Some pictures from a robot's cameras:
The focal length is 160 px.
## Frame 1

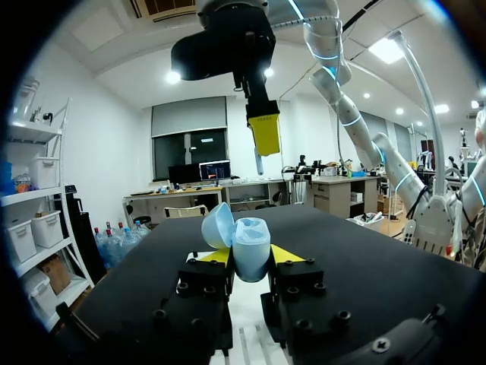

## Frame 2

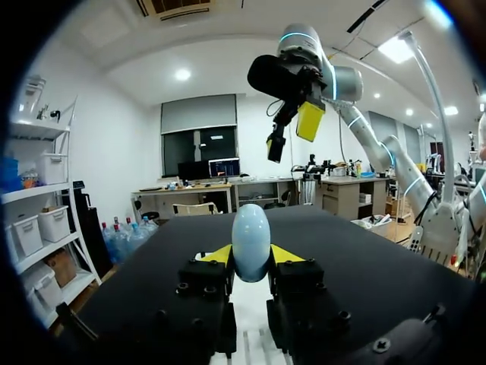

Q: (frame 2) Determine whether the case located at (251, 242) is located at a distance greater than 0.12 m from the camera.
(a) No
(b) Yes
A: a
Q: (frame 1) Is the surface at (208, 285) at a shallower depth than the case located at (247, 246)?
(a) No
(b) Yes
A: b
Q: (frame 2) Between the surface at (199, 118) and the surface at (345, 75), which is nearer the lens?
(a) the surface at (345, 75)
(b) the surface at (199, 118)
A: a
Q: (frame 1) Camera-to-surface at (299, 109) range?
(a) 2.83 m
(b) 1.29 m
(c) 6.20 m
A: a
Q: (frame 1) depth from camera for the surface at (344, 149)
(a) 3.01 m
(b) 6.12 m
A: a
